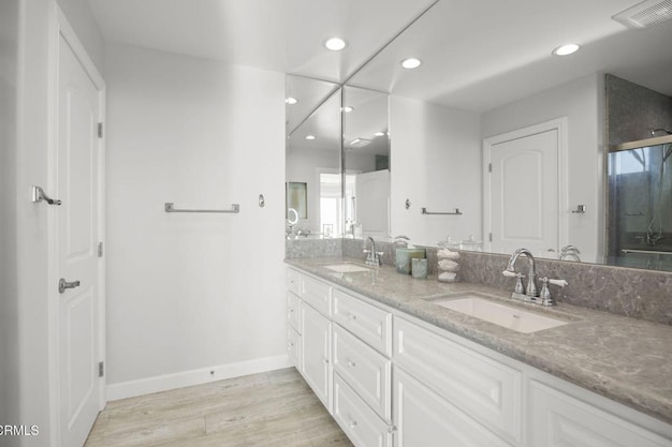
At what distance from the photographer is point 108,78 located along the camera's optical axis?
2.18m

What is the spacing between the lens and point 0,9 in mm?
1094

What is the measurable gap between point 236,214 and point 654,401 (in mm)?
2375

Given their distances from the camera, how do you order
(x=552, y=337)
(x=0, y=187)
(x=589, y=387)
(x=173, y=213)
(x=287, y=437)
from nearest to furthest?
(x=589, y=387)
(x=552, y=337)
(x=0, y=187)
(x=287, y=437)
(x=173, y=213)

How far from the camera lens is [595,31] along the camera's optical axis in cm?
110

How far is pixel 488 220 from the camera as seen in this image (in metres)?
1.53

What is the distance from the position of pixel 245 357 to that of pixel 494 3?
272 cm

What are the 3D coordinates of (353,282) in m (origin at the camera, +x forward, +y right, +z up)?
(1.64, 0.09, -0.29)

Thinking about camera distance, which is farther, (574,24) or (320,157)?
(320,157)

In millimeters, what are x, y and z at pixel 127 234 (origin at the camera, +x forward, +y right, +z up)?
(2233, -1402, -71)

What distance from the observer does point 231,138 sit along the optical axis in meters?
2.51

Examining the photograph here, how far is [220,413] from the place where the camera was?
205 cm

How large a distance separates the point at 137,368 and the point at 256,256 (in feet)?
3.53

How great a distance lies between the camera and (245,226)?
2551 mm

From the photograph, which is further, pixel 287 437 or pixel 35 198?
pixel 287 437

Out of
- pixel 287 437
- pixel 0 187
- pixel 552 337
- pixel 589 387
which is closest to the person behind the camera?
pixel 589 387

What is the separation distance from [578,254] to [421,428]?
82cm

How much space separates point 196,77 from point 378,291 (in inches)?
80.8

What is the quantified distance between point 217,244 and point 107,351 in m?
0.96

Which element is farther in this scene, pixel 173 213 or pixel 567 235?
pixel 173 213

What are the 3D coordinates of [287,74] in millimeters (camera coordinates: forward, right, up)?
(2695, -396, 1212)

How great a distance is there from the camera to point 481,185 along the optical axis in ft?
5.09

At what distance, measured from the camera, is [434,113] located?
1923 millimetres
